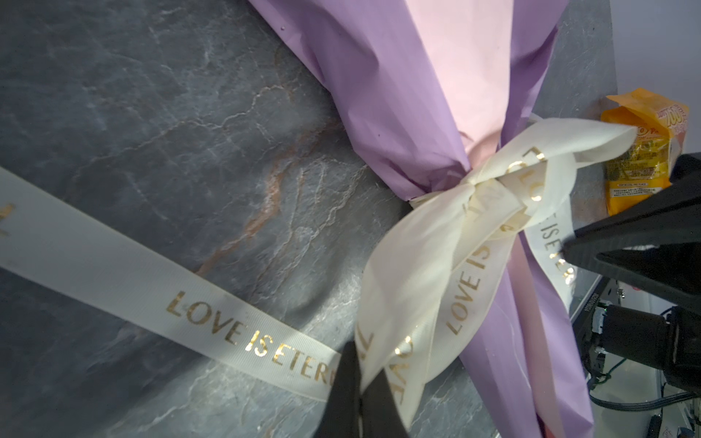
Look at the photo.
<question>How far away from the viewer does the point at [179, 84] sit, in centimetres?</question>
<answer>About 10.8 cm.</answer>
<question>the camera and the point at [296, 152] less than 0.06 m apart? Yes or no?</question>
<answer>No.</answer>
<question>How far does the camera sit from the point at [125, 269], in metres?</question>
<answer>About 0.099 m.</answer>
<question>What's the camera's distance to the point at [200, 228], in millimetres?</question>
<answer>About 112 mm.</answer>
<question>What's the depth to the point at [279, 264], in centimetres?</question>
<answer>About 13.0 cm.</answer>
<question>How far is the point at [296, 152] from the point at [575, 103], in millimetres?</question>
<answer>About 390 mm.</answer>
